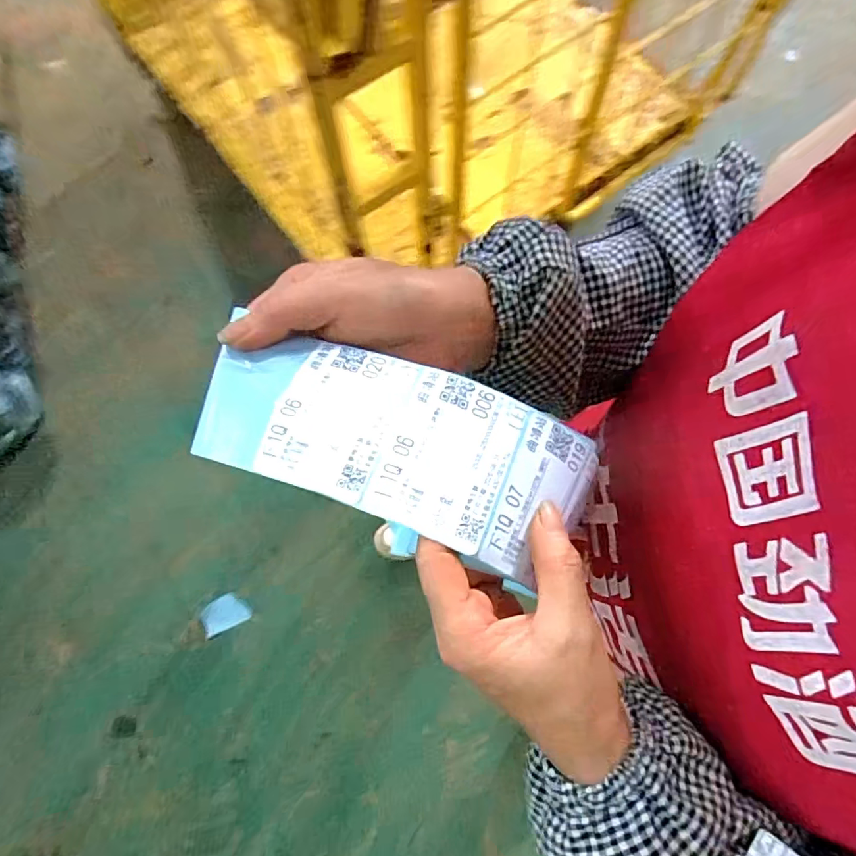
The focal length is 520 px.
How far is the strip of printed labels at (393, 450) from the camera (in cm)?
22.4
